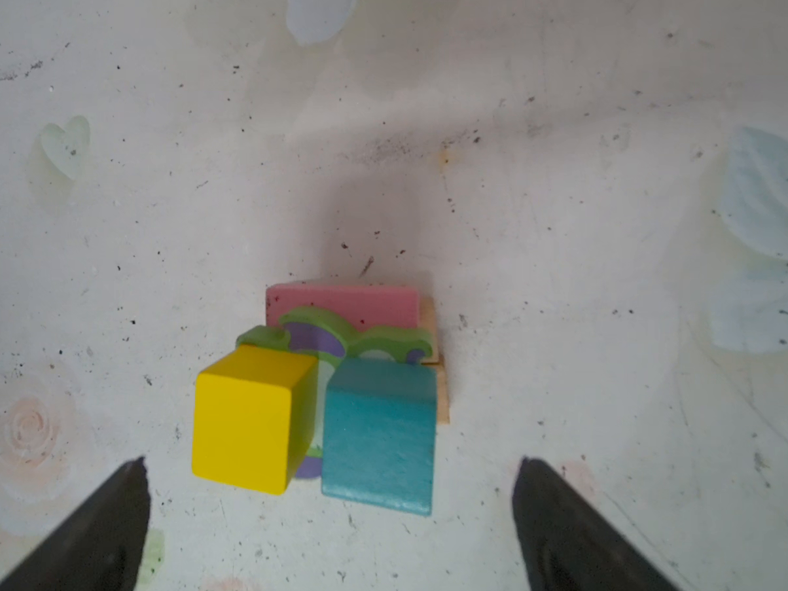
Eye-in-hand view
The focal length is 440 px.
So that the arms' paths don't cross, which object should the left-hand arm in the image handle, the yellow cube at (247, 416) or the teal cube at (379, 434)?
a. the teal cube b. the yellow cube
b. the yellow cube
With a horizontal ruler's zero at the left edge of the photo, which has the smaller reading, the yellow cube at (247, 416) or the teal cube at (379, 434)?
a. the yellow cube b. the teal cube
a. the yellow cube
